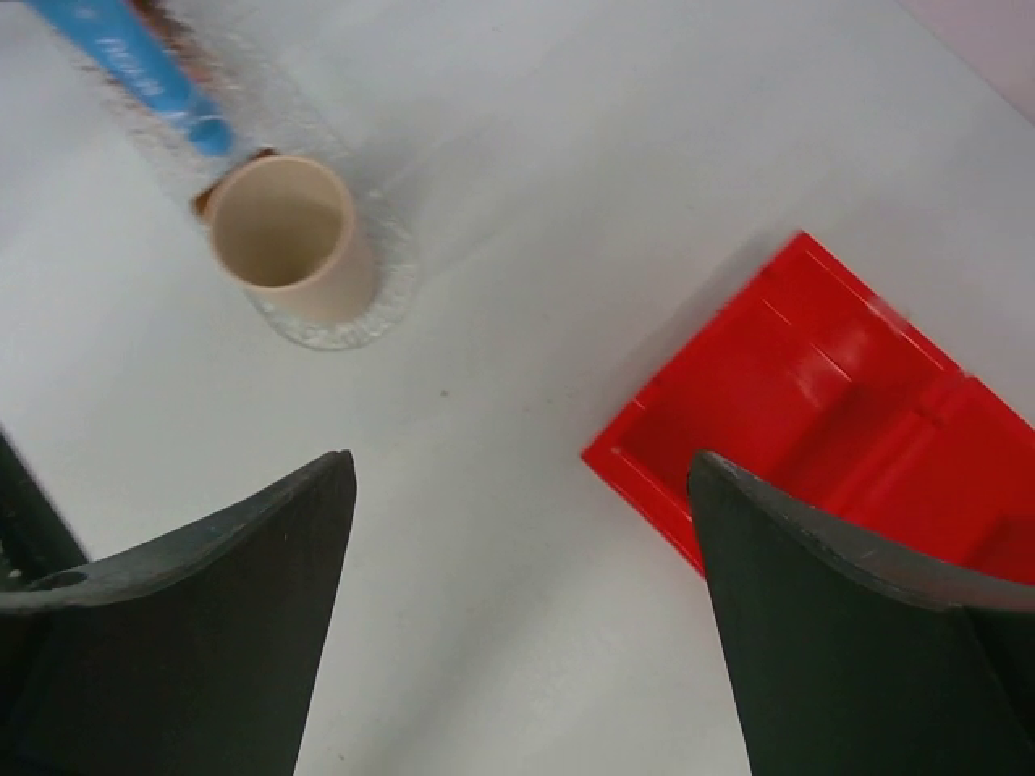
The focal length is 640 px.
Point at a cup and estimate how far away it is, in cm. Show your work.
Position in the image: (285, 233)
Edges: (259, 159), (318, 321)
Size in the image = √((318 - 259)² + (321 - 159)²) = 172 px
Real size ≈ 9.7 cm
Depth = focal length · real size / size in the image = 640 · 9.7 / 172 = 36.1 cm
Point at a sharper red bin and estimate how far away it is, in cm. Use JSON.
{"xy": [806, 383], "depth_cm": 42.2}
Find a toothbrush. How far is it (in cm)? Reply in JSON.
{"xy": [105, 28], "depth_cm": 32.9}
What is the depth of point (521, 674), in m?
0.396
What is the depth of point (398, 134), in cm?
46.2
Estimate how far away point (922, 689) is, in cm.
6.2
